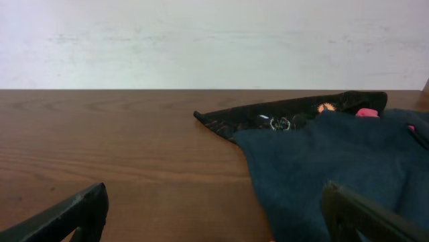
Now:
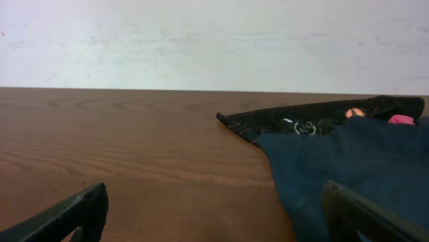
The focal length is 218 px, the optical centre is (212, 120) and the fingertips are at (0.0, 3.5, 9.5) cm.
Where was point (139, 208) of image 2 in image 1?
[114, 211]
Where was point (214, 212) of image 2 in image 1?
[191, 211]
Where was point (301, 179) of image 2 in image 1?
[276, 173]
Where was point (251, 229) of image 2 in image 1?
[227, 225]
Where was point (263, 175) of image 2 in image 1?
[240, 171]
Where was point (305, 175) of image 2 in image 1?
[280, 169]
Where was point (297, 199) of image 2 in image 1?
[273, 193]
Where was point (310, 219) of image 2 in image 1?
[284, 211]
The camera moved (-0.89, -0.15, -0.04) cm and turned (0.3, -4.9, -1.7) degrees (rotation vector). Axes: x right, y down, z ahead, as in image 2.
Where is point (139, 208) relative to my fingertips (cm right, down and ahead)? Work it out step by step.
Same point in image 1: (114, 211)
Lens distortion: small
Without the rotation = (114, 211) rotated by (-0.3, 4.9, 1.7) degrees = (133, 207)
Disparity in x = 133 - 139 = -6 px, too small to triangulate
Estimated depth ≈ 29.0 cm
Right of the camera = (x - centre x) × depth / focal length = (139 - 212) × 29.0 / 218 = -9.7 cm
Down from the camera = (y - centre y) × depth / focal length = (208 - 120) × 29.0 / 218 = 11.7 cm
From the fingertips = (right, down, depth) - fingertips = (-9.7, 11.7, 29.0) - (0.0, 3.5, 9.5) = (-9.7, 8.2, 19.5) cm
Between the fingers? no
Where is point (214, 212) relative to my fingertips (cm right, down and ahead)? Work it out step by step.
Same point in image 1: (191, 211)
Lens distortion: small
Without the rotation = (191, 211) rotated by (-0.3, 4.9, 1.7) degrees = (207, 211)
Disparity in x = 207 - 214 = -7 px, too small to triangulate
Estimated depth ≈ 28.2 cm
Right of the camera = (x - centre x) × depth / focal length = (214 - 212) × 28.2 / 218 = 0.3 cm
Down from the camera = (y - centre y) × depth / focal length = (212 - 120) × 28.2 / 218 = 11.9 cm
From the fingertips = (right, down, depth) - fingertips = (0.3, 11.9, 28.2) - (0.0, 3.5, 9.5) = (0.3, 8.4, 18.7) cm
Between the fingers? no
